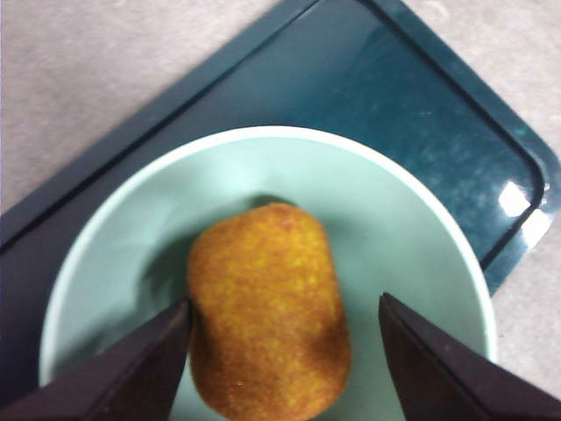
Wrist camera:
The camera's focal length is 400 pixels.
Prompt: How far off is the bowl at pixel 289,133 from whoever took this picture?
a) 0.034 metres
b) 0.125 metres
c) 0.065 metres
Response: b)

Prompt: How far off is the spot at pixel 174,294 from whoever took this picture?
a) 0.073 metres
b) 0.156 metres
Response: b)

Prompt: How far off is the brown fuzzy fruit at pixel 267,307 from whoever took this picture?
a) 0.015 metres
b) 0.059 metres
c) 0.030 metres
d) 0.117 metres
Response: d)

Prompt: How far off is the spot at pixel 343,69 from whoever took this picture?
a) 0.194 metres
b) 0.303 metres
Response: a)

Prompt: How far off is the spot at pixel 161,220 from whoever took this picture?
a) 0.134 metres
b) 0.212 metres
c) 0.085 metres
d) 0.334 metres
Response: a)

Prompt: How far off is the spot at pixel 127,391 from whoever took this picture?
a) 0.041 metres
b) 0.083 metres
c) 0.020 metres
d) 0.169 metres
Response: b)

